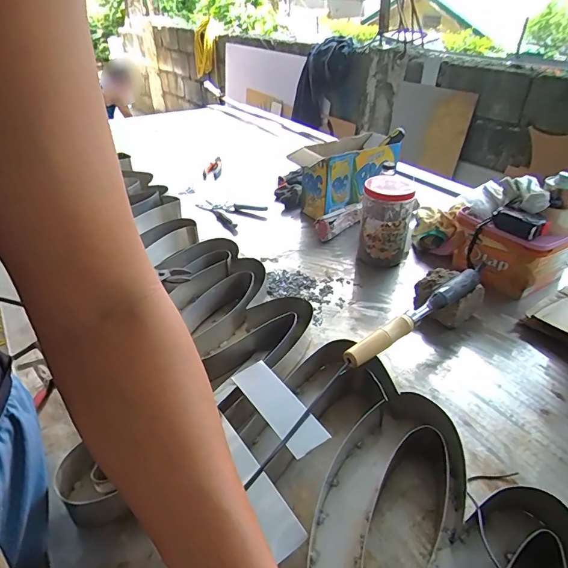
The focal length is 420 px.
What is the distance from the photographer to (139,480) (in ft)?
0.899

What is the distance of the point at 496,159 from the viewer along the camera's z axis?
184.7 centimetres

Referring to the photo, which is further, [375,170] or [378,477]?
[375,170]

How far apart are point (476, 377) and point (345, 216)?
525 millimetres

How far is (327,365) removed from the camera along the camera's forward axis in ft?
2.138

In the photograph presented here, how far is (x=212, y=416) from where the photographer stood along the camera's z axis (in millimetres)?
296

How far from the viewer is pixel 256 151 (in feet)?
6.685

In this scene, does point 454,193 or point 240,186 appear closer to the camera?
point 454,193

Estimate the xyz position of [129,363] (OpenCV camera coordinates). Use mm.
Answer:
(-100, 51, 270)

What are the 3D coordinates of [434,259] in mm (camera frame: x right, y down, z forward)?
(334, -56, 934)

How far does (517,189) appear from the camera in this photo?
79.7 centimetres

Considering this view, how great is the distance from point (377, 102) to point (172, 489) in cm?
228.1

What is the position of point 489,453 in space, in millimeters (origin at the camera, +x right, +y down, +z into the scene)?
(265, 218, 541)

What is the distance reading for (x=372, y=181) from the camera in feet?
2.776

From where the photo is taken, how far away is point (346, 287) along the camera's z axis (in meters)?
0.848

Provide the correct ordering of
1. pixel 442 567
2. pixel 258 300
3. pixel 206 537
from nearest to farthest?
1. pixel 206 537
2. pixel 442 567
3. pixel 258 300

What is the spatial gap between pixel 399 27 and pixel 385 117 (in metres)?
0.416

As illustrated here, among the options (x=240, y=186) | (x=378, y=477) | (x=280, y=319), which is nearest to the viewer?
(x=378, y=477)

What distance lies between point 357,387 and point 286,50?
2514 mm

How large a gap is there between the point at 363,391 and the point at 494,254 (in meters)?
0.407

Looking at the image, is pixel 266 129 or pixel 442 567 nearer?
pixel 442 567

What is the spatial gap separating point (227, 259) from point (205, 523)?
0.606m

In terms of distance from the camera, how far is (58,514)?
47.1 centimetres
